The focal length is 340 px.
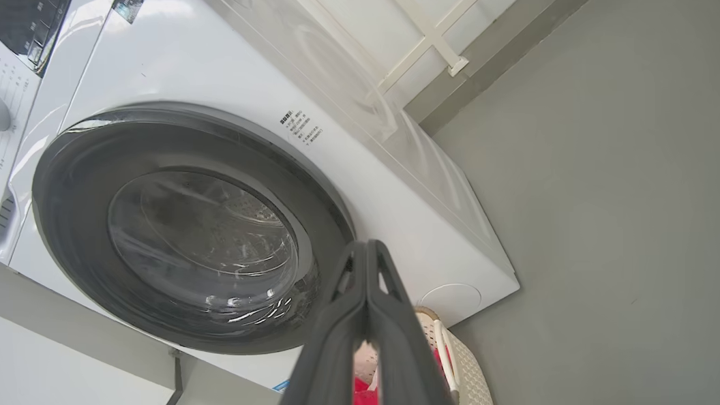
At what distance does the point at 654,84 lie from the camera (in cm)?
68.5

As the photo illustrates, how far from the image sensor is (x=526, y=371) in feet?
1.758

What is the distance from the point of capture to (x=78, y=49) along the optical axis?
1.217ft

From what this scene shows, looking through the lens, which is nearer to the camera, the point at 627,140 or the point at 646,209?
the point at 646,209

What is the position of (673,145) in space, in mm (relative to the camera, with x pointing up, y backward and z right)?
(99, -576, 540)

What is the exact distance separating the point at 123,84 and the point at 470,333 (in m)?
0.698

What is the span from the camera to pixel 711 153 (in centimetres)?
51.6

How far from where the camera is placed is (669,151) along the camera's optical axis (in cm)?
57.4

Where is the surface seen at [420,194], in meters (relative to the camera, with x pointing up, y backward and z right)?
(0.010, -0.475, 0.083)

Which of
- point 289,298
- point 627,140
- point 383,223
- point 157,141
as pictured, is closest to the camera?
point 157,141

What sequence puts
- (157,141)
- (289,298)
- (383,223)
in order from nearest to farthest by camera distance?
(157,141)
(383,223)
(289,298)

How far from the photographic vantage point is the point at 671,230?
49.6 centimetres

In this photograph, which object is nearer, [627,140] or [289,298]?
[289,298]

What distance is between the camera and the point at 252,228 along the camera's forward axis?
0.523 m

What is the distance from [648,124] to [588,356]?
0.464 metres

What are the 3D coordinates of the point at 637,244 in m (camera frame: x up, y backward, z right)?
(-0.066, -0.524, 0.438)

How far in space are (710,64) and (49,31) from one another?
1020 mm

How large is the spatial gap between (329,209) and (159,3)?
289mm

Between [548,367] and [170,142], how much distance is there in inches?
24.75

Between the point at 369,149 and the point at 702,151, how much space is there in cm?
54.4

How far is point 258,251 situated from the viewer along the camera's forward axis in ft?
1.791

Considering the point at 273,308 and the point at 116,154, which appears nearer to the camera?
the point at 116,154

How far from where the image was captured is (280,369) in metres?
0.651
